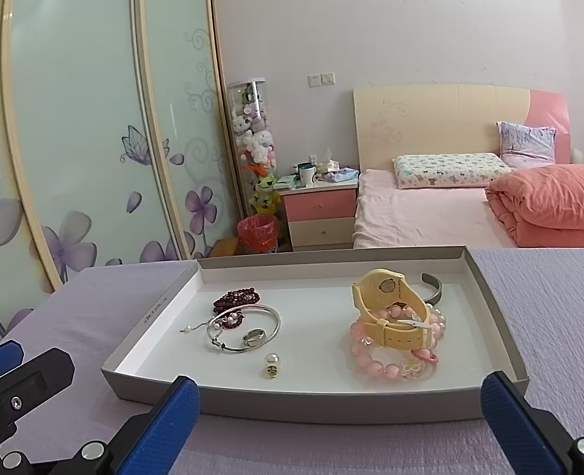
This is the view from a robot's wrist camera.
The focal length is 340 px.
The z-distance from the camera to the surface at (430, 379) is 0.21 m.
The distance from the camera to the surface at (257, 123) minus the distance to the surface at (352, 370) comes out to 1.82 m.
Relative to the camera, the surface at (266, 182) sits at a depth of 2.19 m.
Between the surface at (521, 51) and the surface at (405, 219), the lens is nearest to the surface at (405, 219).
The surface at (405, 219) and the surface at (430, 379) are 1.20 m apart.
